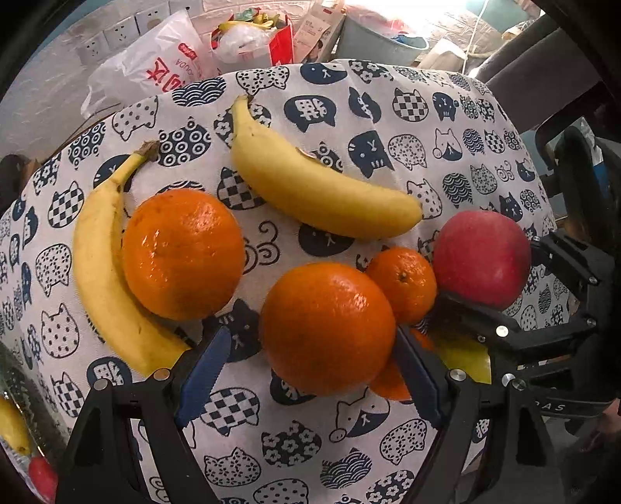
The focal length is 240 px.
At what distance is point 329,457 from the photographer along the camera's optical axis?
128mm

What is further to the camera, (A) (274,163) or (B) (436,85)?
(B) (436,85)

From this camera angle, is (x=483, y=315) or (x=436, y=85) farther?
(x=436, y=85)

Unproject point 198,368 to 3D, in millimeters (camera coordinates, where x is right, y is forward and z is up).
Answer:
(-42, 78, -41)

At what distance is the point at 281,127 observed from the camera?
0.150 m

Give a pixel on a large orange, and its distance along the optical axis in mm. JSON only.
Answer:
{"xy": [327, 325], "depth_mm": 92}

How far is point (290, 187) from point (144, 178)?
102mm

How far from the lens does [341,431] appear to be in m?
0.136

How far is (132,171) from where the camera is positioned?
11.7cm

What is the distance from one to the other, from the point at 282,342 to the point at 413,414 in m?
0.132

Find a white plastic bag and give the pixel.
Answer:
(156, 66)

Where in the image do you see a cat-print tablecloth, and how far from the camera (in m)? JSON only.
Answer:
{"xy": [388, 116], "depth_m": 0.170}

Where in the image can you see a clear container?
[19, 426]

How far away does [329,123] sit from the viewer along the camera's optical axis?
0.511ft

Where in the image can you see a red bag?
[252, 39]

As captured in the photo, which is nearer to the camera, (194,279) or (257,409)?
(194,279)

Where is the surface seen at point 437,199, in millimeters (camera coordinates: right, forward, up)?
(113, 182, 55)

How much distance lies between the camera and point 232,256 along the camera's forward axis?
0.103 metres

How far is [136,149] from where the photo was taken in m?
0.122

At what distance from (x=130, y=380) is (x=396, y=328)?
0.530 ft

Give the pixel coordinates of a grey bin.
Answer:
[380,39]

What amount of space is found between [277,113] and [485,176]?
8.84 inches

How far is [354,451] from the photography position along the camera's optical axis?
0.131 m
